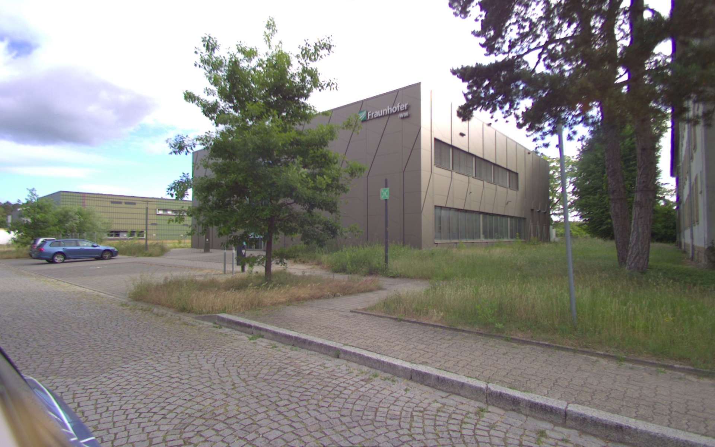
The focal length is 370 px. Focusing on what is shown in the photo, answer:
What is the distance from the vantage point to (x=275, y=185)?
9040 millimetres

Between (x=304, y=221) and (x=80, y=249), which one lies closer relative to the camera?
(x=304, y=221)

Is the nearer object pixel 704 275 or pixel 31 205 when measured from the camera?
pixel 704 275

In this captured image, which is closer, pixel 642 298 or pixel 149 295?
pixel 642 298

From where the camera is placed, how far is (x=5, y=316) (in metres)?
7.03

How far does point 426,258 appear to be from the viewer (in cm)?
1497

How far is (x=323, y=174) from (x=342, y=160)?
919 millimetres

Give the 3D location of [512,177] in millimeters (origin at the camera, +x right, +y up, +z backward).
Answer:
(14714, 4009, -34045)

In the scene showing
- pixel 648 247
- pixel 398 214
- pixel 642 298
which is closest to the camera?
pixel 642 298

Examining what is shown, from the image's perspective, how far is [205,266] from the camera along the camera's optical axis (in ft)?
63.1

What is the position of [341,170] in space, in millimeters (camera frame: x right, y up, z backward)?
(-283, 1329, -9780)

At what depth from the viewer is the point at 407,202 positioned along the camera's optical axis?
71.1 ft

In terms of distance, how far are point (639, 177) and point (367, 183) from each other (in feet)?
48.6

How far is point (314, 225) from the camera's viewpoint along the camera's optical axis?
10997 mm

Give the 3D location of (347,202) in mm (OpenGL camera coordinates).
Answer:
(-120, 492, -9449)

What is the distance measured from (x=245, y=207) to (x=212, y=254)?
22989mm

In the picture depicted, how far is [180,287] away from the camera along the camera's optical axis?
9119 millimetres

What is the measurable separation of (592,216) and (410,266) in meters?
39.1

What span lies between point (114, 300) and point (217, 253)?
69.7 feet

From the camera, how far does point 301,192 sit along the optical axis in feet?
27.3

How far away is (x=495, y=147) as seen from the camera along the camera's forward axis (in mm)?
30412

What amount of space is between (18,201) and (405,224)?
32.0m

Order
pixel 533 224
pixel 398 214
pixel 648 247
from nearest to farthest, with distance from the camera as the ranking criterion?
pixel 648 247
pixel 398 214
pixel 533 224
